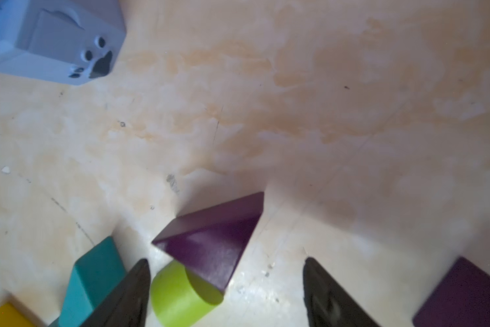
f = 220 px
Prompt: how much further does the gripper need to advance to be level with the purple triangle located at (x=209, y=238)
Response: 1.2 cm

